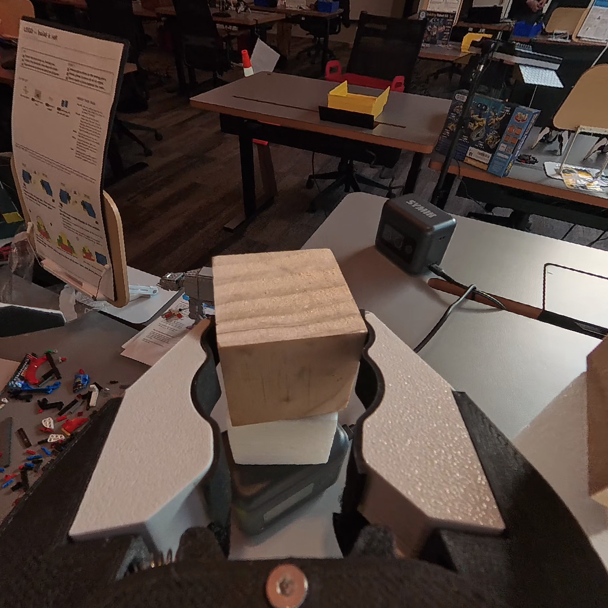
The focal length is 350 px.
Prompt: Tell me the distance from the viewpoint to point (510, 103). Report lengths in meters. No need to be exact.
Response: Around 1.38 m.

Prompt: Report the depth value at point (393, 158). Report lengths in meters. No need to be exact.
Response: Maybe 1.68 m.

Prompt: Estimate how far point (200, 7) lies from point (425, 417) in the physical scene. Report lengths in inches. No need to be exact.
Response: Estimated: 191 in.

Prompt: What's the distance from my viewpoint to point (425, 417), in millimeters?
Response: Its depth is about 82 mm.

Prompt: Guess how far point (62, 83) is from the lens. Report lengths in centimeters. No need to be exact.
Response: Roughly 63 cm from the viewpoint.

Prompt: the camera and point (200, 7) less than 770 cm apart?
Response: Yes

